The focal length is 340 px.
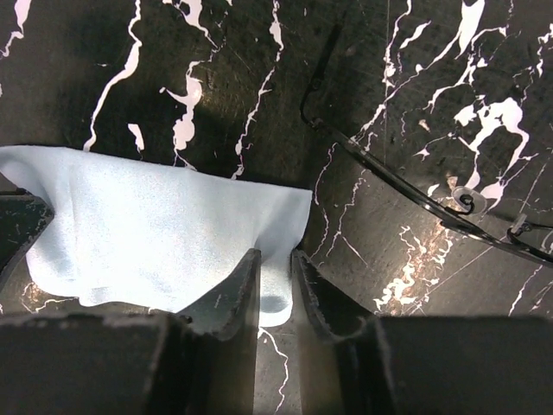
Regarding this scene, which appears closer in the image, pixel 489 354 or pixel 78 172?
pixel 489 354

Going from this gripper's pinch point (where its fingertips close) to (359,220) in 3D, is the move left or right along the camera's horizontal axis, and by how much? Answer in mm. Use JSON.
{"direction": "right", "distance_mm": 36}

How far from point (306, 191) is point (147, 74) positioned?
0.252ft

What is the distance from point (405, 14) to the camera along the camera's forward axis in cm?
11.7

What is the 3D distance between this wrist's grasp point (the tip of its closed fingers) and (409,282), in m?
0.062

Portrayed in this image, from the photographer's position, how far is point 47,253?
0.155 m

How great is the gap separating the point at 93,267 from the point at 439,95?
16.5cm

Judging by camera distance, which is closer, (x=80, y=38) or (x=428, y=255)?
(x=80, y=38)

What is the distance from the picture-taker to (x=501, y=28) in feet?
0.385

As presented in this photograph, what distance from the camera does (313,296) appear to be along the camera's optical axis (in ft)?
0.301

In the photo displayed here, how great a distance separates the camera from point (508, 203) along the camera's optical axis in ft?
0.454

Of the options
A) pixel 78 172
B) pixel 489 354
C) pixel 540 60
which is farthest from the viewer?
pixel 78 172

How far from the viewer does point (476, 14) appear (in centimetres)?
11.6

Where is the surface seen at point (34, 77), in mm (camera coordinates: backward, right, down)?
(-132, -97, -53)

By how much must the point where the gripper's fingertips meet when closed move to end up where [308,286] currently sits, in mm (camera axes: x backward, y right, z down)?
(50, 10, 3)

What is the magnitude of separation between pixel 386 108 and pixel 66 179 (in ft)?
0.444

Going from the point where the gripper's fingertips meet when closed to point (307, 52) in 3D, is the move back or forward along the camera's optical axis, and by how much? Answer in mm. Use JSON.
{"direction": "back", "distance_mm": 26}

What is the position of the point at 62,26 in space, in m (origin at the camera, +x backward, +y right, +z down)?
(-0.125, -0.081, -0.069)

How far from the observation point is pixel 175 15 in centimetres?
12.1

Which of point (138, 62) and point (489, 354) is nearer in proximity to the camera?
point (489, 354)

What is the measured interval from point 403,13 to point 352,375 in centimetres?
12.1

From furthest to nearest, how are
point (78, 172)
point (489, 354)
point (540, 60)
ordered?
point (78, 172) → point (540, 60) → point (489, 354)

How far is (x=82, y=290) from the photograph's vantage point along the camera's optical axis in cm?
16.1

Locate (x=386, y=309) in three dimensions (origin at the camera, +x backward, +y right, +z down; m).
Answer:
(-0.159, 0.050, 0.046)

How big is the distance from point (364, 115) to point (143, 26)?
89mm

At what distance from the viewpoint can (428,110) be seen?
128 mm

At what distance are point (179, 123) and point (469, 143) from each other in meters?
0.114
